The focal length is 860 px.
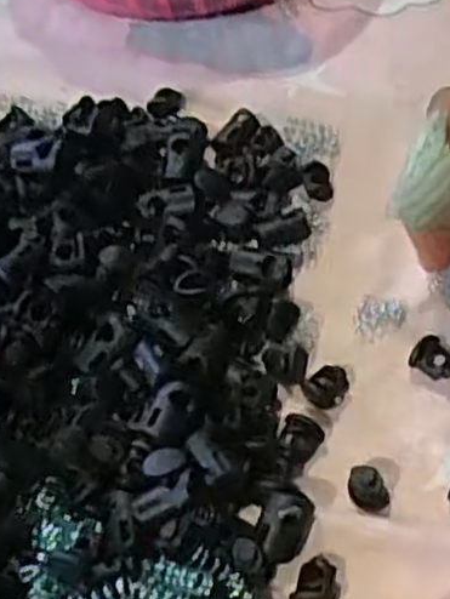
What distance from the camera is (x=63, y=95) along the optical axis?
1.264 ft

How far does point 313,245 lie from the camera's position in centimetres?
31.3

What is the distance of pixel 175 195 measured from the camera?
12.38 inches

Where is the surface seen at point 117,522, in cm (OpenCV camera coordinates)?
(-3.0, 6.2, 24.1)

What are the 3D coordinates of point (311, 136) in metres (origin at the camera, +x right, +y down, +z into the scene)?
(0.034, -0.064, 0.343)

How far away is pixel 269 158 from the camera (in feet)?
1.093

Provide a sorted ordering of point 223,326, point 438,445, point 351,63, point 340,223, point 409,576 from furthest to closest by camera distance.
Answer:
point 351,63
point 340,223
point 223,326
point 438,445
point 409,576

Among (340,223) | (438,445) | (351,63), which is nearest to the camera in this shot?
(438,445)

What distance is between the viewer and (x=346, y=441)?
263 millimetres

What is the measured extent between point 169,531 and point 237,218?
12.2 centimetres

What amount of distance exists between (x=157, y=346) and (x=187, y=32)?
185 mm

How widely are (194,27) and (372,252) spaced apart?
15.8cm

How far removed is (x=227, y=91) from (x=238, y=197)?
0.220 feet

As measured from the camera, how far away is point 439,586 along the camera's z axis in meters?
0.227

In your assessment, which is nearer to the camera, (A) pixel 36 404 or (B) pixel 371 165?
(A) pixel 36 404

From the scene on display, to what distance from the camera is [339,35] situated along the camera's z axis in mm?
387

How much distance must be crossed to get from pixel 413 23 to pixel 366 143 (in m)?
0.087

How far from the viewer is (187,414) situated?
0.255 m

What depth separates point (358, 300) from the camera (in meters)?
0.292

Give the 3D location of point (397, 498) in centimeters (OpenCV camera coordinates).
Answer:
(5.1, 5.9, 24.8)

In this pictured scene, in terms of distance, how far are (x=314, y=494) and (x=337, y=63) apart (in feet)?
0.663

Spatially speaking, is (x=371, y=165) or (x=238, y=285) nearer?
(x=238, y=285)

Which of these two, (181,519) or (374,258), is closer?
(181,519)
